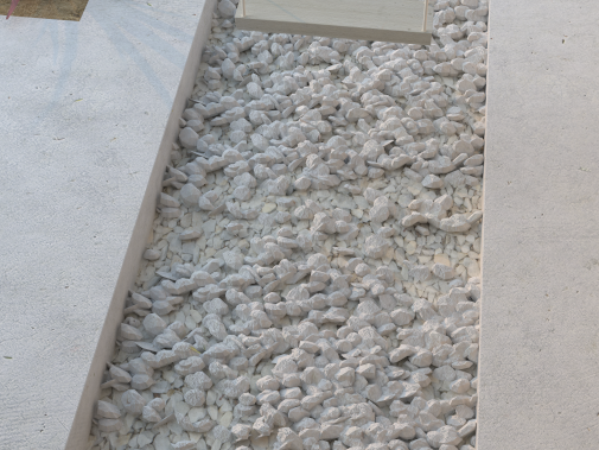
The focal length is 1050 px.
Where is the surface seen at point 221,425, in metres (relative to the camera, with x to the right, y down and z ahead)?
(-0.17, 0.43, 2.24)

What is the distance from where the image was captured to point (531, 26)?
3197mm

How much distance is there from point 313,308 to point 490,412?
0.51m

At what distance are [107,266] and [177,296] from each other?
18cm

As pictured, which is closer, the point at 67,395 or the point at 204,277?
the point at 67,395

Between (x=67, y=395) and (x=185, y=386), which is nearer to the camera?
(x=67, y=395)

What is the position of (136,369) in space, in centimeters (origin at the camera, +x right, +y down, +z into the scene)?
(-36, 32, 234)

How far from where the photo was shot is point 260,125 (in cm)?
297

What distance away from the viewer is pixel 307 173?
2808 millimetres

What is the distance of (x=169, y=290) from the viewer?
2.50 m

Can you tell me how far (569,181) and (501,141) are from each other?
0.22 metres

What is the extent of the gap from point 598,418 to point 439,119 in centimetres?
108

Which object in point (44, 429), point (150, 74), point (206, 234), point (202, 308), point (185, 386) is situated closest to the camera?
point (44, 429)

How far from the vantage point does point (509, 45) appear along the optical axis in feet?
10.3

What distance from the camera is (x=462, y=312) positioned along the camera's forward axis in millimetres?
2450

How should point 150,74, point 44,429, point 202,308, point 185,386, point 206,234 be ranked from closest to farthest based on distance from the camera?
point 44,429 < point 185,386 < point 202,308 < point 206,234 < point 150,74

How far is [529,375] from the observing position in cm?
227

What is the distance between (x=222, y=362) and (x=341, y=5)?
35.4 inches

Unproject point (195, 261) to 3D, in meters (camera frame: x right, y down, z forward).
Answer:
(-0.25, 0.09, 2.61)

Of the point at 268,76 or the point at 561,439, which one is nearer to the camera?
the point at 561,439

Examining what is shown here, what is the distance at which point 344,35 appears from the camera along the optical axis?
101 inches

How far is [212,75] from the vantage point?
3.08 metres

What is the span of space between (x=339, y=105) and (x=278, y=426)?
1.07 m
